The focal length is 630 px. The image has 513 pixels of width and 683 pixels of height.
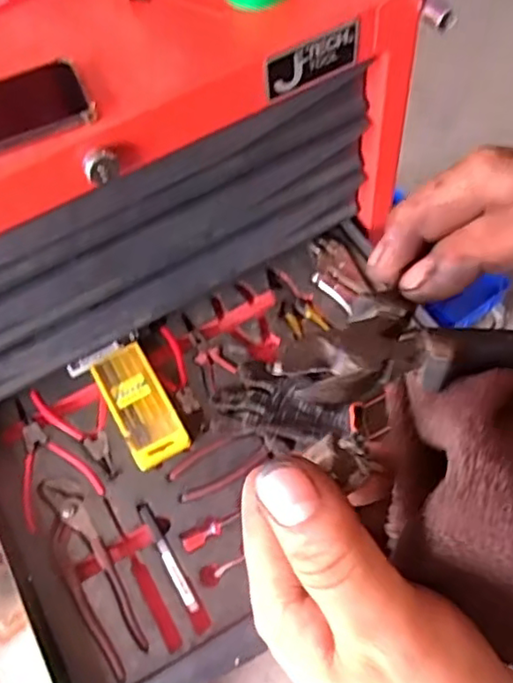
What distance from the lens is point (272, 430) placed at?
2.346 ft

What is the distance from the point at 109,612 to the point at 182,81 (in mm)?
539

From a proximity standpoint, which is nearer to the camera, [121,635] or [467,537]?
[467,537]

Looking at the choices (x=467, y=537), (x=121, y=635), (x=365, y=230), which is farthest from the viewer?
(x=365, y=230)

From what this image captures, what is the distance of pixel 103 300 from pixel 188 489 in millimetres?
238

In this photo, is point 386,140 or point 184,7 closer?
point 184,7

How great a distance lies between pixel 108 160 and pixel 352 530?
0.453 metres

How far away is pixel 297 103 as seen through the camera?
0.621 m

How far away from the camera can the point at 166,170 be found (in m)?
0.608

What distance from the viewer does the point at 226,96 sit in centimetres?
56.6

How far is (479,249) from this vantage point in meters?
0.193

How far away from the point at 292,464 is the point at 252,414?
1.858 ft

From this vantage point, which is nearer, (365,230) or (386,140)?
(386,140)

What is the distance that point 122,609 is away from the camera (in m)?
0.669

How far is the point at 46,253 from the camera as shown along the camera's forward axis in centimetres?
61.7

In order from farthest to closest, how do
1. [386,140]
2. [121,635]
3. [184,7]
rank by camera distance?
1. [386,140]
2. [121,635]
3. [184,7]

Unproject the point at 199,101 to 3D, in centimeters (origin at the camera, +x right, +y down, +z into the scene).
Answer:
(-4.8, -20.3, 55.6)

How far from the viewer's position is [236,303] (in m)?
0.846

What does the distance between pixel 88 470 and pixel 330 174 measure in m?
0.455

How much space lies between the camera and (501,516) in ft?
0.551

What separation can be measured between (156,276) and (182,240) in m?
0.054

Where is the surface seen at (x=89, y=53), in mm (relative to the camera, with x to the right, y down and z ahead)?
(-147, -252, 579)

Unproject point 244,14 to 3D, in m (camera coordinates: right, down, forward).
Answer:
(-0.010, -0.289, 0.584)
